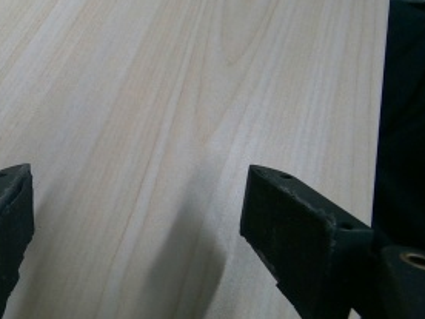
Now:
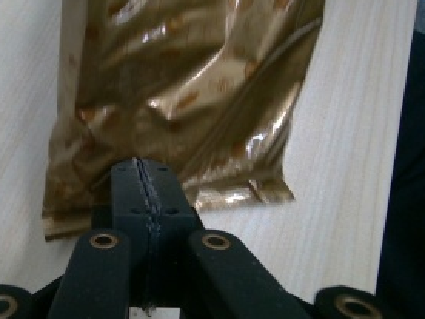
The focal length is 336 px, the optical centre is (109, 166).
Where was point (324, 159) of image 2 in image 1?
[320, 53]
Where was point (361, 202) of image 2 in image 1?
[357, 88]
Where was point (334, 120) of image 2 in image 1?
[327, 24]
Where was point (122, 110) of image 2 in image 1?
out of view
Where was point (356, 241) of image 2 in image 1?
[355, 119]
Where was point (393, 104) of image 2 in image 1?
[380, 13]
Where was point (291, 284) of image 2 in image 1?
[297, 151]
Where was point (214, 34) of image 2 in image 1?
out of view
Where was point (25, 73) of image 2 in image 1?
out of view
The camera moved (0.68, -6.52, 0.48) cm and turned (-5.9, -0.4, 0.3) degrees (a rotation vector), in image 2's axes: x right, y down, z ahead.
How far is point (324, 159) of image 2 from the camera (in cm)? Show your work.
Same point in image 1: (320, 53)
Lens distortion: small
Without the rotation = (320, 53) rotated by (5.9, 0.4, -0.3) degrees = (331, 11)
Parallax in y = 11 - 159 = -148 px
Pixels from centre = 11 - 166 = -155 px
Depth = (focal length × move down - pixels from centre × move ahead) / parallax = (336 × (-6.52) - (-155) × 0.48) / (-148) = (-2190.72 - (-74.4)) / (-148) = -2116.32 / (-148) = 14.3 cm
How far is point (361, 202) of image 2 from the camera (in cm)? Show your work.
Same point in image 1: (357, 88)
Lens distortion: small
Without the rotation = (357, 88) rotated by (5.9, 0.4, -0.3) degrees = (368, 49)
Parallax in y = 49 - 202 = -153 px
Pixels from centre = 49 - 166 = -117 px
Depth = (focal length × move down - pixels from centre × move ahead) / parallax = (336 × (-6.52) - (-117) × 0.48) / (-153) = (-2190.72 - (-56.16)) / (-153) = -2134.56 / (-153) = 14.0 cm
